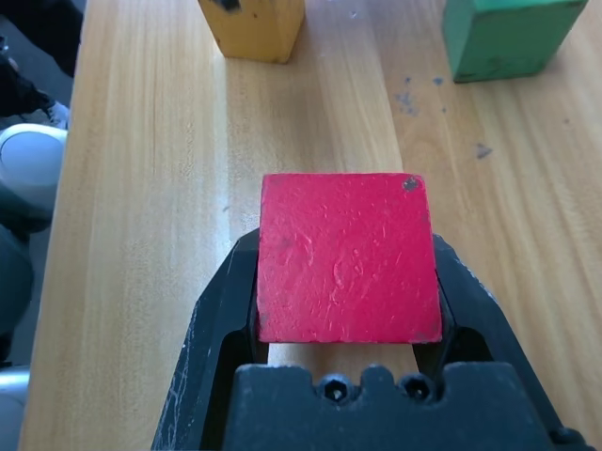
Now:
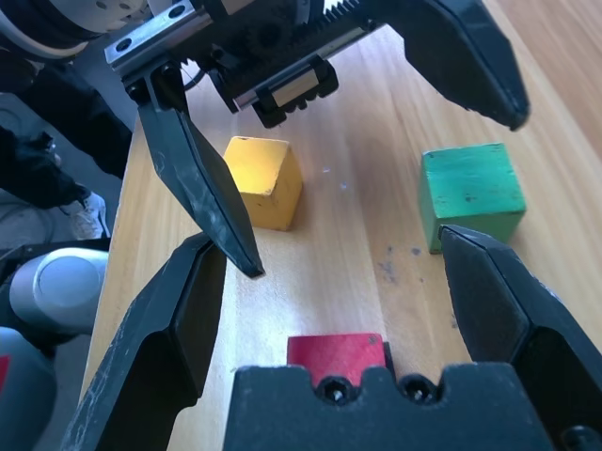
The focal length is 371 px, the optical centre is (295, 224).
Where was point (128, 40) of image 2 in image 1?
out of view
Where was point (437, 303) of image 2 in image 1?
[462, 133]
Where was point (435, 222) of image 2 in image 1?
[470, 23]
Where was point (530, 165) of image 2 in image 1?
out of view
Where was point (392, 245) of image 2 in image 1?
[411, 76]
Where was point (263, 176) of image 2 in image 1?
out of view
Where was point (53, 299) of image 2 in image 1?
[17, 178]
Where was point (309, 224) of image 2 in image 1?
[313, 56]
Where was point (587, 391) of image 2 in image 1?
on the gripper
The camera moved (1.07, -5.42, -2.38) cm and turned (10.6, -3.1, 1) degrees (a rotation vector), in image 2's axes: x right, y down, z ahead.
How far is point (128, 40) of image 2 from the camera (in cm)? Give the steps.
Same point in image 1: out of view, so can't triangulate
Estimated depth ~ 13.1 cm
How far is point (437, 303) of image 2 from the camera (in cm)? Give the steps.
Same point in image 1: (462, 133)
Lens distortion: small
With the camera's turn undone = (462, 133) rotated by (-10.6, 3.1, -1) degrees = (481, 199)
Parallax in y = 199 - 303 = -104 px
Pixels from centre = 199 - 224 = -25 px
Depth = (focal length * move down - pixels from centre * move ahead) / parallax = (371 * (-5.42) - (-25) * (-2.38)) / (-104) = (-2010.82 - 59.5) / (-104) = -2070.32 / (-104) = 19.9 cm
